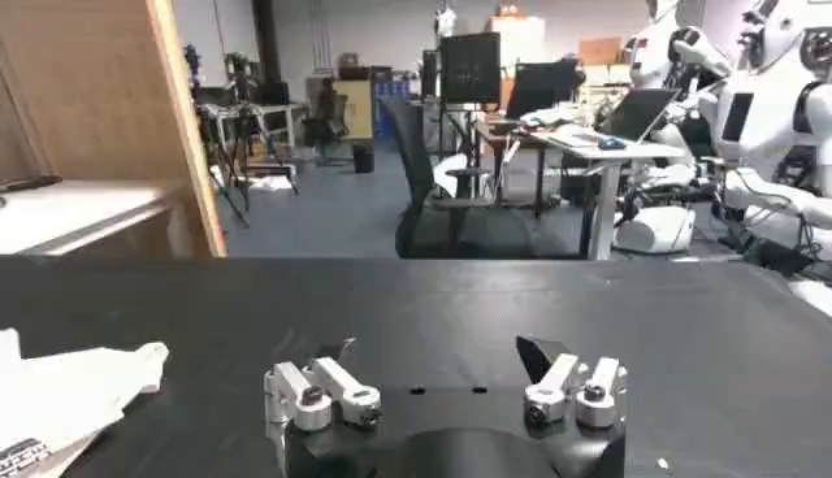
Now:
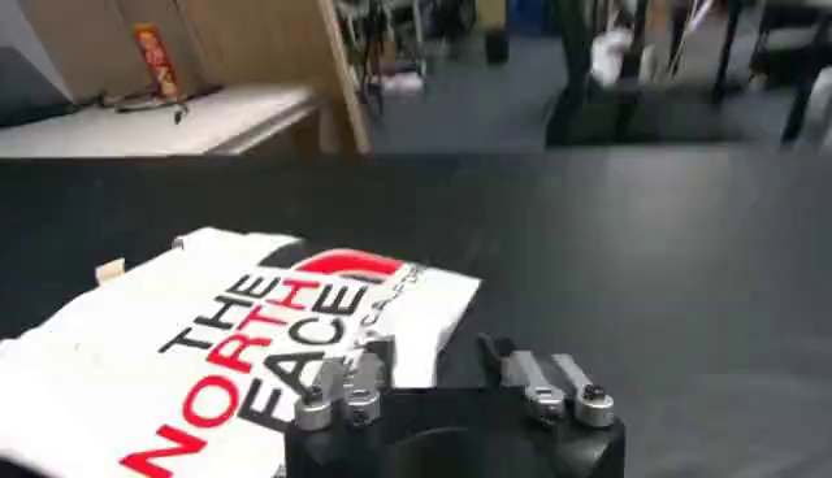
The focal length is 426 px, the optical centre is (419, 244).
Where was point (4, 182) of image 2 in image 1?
out of view
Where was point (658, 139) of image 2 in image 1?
[484, 247]
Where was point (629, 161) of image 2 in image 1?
[421, 270]
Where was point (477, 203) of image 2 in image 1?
[296, 303]
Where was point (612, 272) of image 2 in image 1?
[385, 356]
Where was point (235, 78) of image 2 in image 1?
[76, 172]
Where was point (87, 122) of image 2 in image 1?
out of view
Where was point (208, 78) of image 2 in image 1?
[43, 170]
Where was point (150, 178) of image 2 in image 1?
out of view
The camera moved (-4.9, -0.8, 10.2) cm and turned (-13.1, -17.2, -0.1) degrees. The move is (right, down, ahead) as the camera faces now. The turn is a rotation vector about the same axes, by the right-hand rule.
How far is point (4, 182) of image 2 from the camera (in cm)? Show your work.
In image 1: out of view, so can't triangulate
Estimated depth ≈ 76.2 cm
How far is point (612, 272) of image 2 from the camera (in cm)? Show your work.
In image 1: (385, 356)
Lens distortion: small
With the camera's turn undone = (385, 356) rotated by (13.1, 17.2, 0.1) degrees = (514, 257)
Parallax in x = 514 − 612 = -98 px
Pixels from centre = 514 − 419 = 95 px
Depth = (focal length × move right − pixels from centre × move ahead) ÷ parallax = (426 × (-4.9) − 95 × 10.2) ÷ (-98) = (-2087.4 − 969) ÷ (-98) = -3056.4 ÷ (-98) = 31.2 cm
